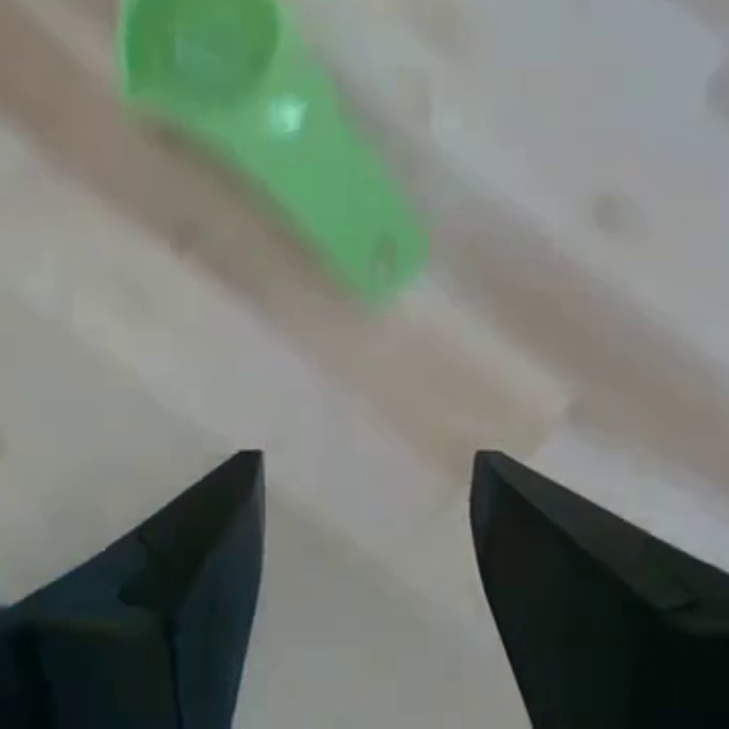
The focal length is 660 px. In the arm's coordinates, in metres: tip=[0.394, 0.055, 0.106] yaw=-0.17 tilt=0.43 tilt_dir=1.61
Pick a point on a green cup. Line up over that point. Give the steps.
Green cup: at (225, 79)
Where the gripper would land: (370, 445)
Offset right in the image ~ -0.047 m
Offset up in the image ~ 0.122 m
Image right, in the arm's axes = (cos(yaw), sin(yaw)) = (cos(-0.17), sin(-0.17)) = (0.986, -0.169)
Image up, in the arm's axes = (-sin(yaw), cos(yaw)) = (0.169, 0.986)
Move = offset right * image right + offset up * image up = -0.047 * (0.986, -0.169) + 0.122 * (0.169, 0.986) = (-0.026, 0.128) m
Target = tip + move = (0.394, 0.055) + (-0.026, 0.128) = (0.368, 0.183) m
Distance to move = sqrt((-0.026)**2 + 0.128**2) = 0.131 m
Lined up already (within 0.02 m)? 0.131 >= 0.02, so no
